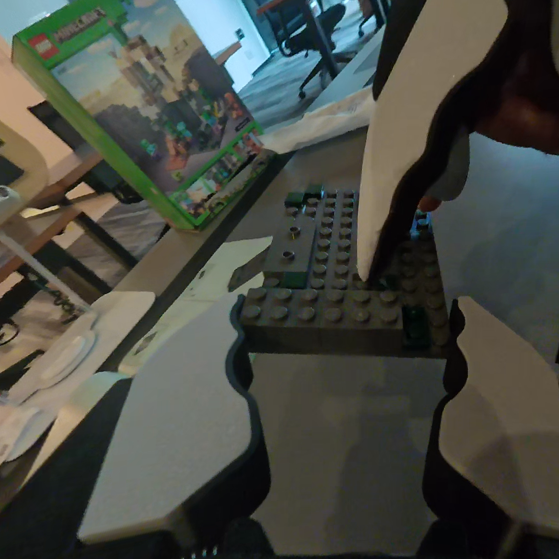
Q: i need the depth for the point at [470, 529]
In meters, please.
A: ~0.058 meters
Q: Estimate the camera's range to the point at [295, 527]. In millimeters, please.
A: ~196 millimeters
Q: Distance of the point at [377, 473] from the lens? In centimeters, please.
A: ~19.1 centimeters
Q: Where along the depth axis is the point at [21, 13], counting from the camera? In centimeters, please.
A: ~453.1 centimeters
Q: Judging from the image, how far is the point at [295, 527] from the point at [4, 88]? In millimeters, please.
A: ~5340 millimeters
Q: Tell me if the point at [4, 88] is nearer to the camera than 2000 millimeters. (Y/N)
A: N
